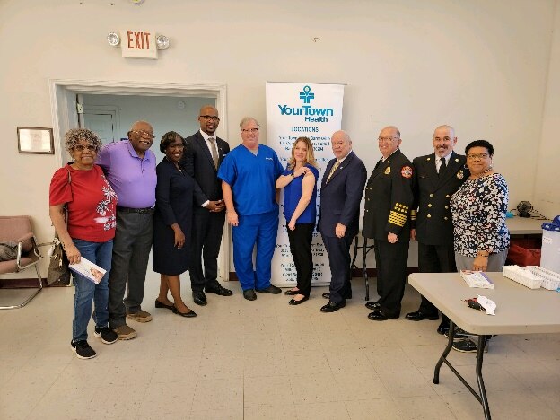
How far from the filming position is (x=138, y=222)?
256 centimetres

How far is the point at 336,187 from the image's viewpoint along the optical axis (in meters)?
2.95

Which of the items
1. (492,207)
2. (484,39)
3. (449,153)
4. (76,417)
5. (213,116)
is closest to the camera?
(76,417)

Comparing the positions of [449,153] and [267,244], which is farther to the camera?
[267,244]

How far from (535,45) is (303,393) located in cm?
415

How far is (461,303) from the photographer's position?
5.47 ft

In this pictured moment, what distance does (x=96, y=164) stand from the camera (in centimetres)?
240

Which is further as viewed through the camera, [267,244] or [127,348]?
[267,244]

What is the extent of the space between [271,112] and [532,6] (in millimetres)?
2945

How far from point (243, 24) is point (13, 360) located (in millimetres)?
3280

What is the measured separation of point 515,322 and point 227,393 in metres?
1.53

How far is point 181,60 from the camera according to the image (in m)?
3.40

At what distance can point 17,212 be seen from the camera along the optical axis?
3490 mm

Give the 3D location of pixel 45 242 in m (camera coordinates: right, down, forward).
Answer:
(-2.32, 0.32, 3.55)

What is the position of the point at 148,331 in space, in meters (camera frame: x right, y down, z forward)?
(-1.02, 0.94, 2.78)

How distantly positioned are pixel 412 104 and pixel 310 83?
1138mm

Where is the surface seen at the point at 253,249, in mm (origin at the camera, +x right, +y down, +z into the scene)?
(-258, 380, 3496)

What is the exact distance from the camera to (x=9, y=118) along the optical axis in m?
3.33

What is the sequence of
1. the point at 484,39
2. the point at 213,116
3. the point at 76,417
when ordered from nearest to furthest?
the point at 76,417 < the point at 213,116 < the point at 484,39

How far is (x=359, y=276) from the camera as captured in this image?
4.04 metres

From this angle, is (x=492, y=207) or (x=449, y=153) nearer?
(x=492, y=207)

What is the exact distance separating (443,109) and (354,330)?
250 centimetres

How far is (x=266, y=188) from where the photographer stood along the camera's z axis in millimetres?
3234
